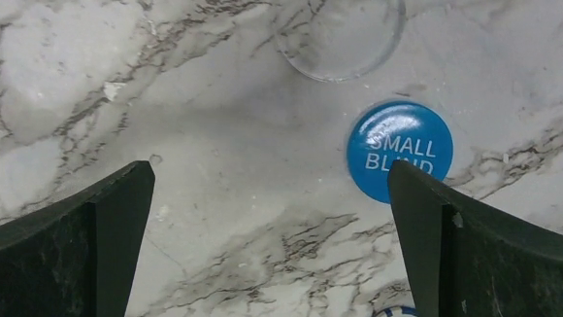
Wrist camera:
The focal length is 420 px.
the blue button camera distance	20 centimeters
the blue button lateral displacement	Right: 6 centimeters
